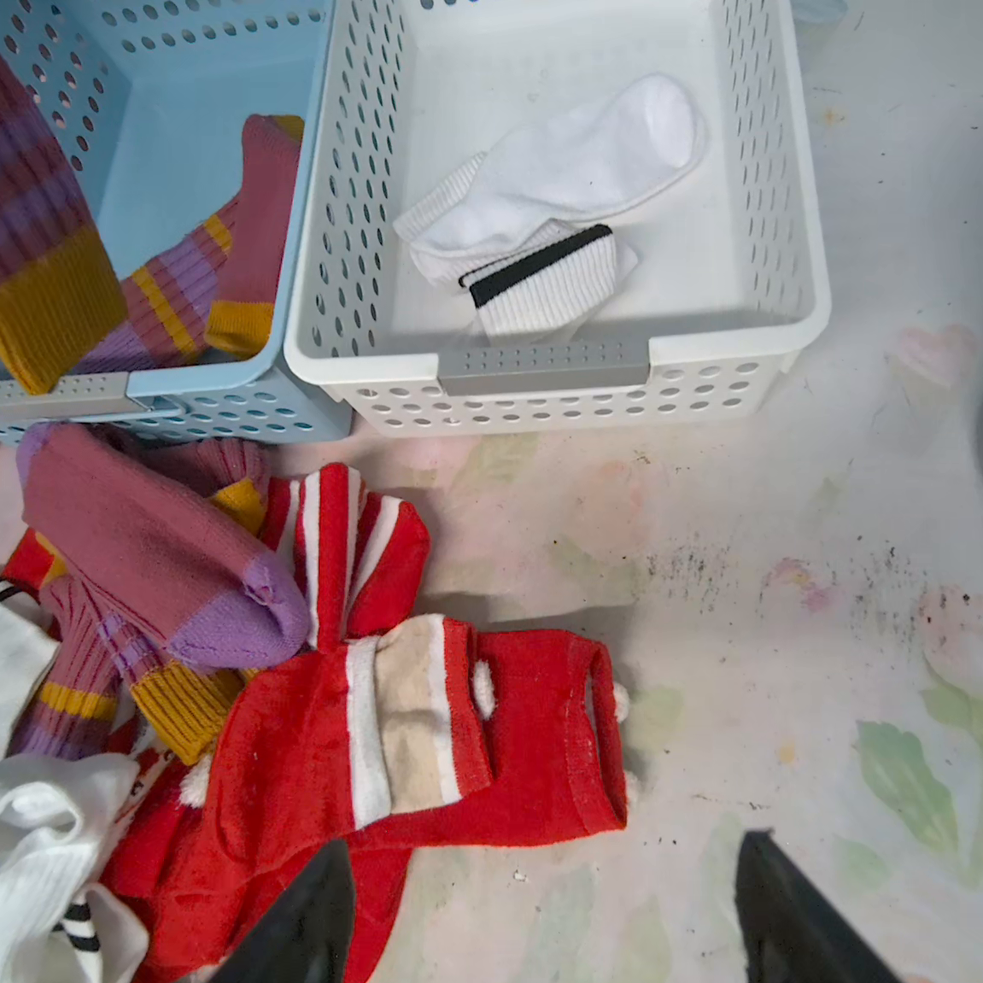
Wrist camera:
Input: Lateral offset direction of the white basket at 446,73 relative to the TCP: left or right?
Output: Pretty sure it's left.
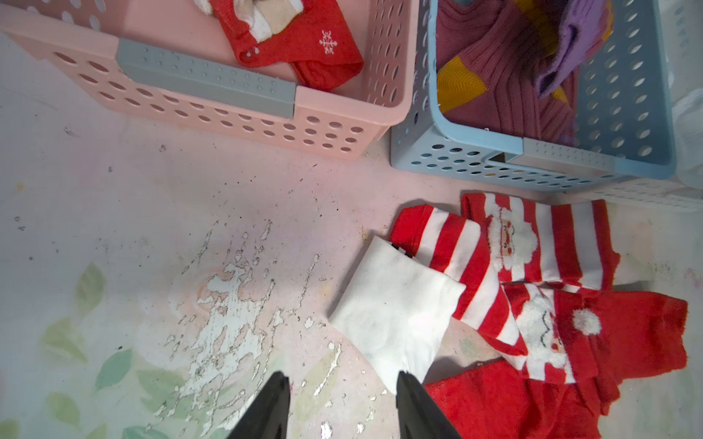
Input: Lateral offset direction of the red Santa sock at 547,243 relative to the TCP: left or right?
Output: Pretty sure it's right.
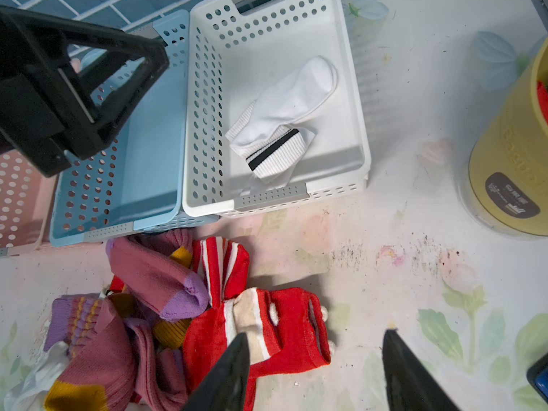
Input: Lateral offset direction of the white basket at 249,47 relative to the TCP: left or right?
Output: Pretty sure it's left.
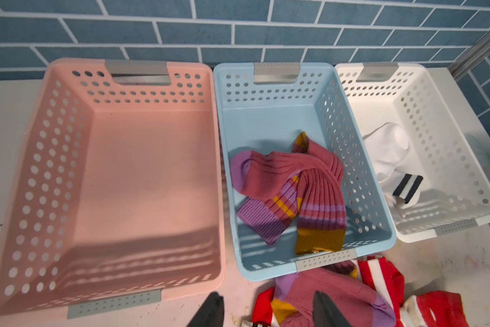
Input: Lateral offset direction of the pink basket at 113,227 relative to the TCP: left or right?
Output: Pretty sure it's left.
